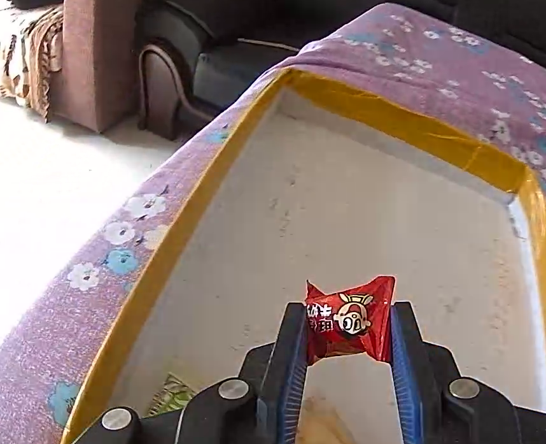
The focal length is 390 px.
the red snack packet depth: 11.3 centimetres
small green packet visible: yes
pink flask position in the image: not in view
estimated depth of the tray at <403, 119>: 28.4 centimetres
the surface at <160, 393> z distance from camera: 14.9 centimetres
